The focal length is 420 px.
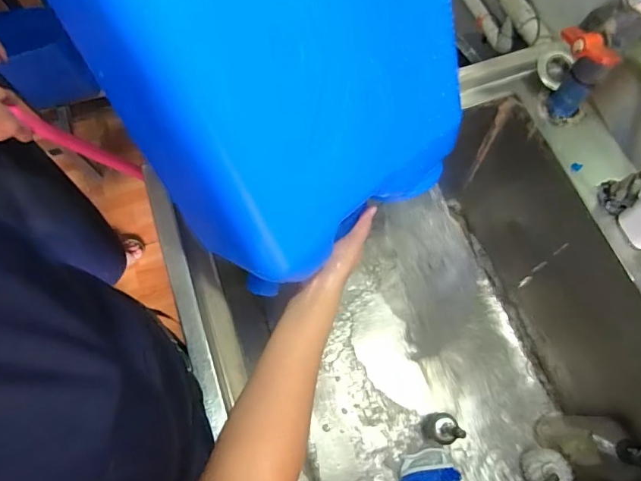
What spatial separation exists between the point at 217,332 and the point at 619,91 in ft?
2.125

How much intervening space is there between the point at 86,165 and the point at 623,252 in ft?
5.198

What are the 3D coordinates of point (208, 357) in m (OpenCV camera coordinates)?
(-0.131, 0.139, 0.505)

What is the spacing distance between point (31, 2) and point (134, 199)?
608 millimetres

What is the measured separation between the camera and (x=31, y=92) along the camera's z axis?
142.5 centimetres

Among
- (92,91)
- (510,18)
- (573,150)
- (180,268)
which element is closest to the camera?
(180,268)

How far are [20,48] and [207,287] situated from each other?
3.853 ft

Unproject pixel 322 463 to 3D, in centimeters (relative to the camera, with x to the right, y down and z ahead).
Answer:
(0.6, 43.2, 80.5)

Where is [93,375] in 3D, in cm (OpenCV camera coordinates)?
(-12.3, 7.5, 23.8)

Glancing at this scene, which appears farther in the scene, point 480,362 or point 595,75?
point 480,362

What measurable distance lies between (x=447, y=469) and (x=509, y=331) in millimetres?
315

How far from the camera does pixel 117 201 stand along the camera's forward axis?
151.4 centimetres

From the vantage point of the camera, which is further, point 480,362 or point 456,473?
point 480,362

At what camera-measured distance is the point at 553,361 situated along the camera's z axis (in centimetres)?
82.9

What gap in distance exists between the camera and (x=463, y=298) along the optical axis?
0.682 meters

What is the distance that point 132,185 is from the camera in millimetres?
1551

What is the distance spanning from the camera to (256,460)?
1.163 feet

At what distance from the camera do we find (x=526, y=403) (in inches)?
32.33

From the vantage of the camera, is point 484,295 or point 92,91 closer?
point 484,295

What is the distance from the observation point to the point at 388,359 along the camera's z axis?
0.878 meters

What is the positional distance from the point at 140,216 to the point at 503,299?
1210 millimetres

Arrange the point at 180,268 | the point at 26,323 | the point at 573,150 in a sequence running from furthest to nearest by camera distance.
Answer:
the point at 573,150, the point at 180,268, the point at 26,323

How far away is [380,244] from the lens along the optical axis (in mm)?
966
